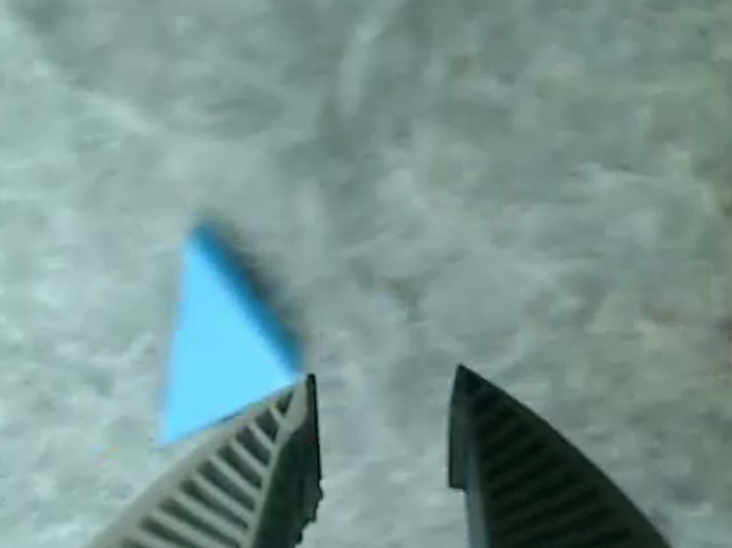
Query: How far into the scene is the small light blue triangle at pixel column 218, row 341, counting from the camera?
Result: 156 mm
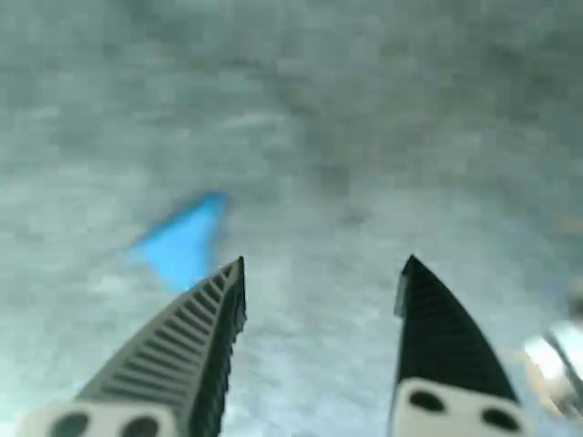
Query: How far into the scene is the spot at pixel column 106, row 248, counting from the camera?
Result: 155 mm
